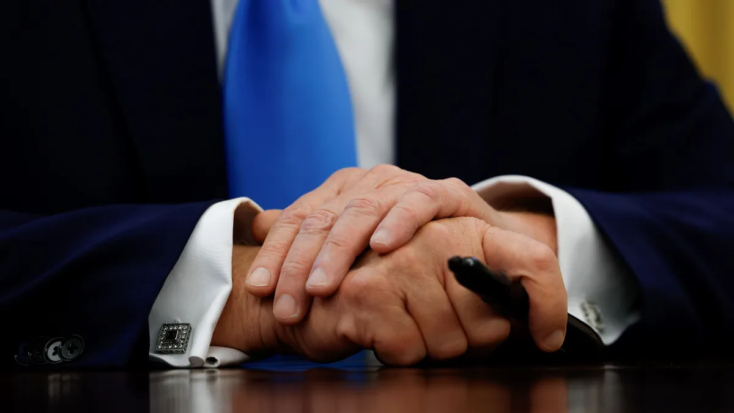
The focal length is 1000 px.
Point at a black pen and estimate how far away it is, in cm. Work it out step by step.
Position in the image: (520, 305)
Edge pixels: (448, 259), (602, 353)
Size in pixels = √((602 - 448)² + (353 - 259)²) = 180 px
Physical size ≈ 11.2 cm
Distance from the camera = focal length × physical size / size in pixels = 1000 × 11.2 / 180 = 62.2 cm
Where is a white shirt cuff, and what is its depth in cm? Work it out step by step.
Position in the image: (202, 287)
Edge pixels: (180, 366), (225, 200)
Size in pixels = √((225 - 180)² + (366 - 200)²) = 172 px
Physical size ≈ 12.4 cm
Distance from the camera = focal length × physical size / size in pixels = 1000 × 12.4 / 172 = 72.1 cm
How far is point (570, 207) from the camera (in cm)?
82.2
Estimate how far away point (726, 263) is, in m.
0.87
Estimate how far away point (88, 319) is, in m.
0.70
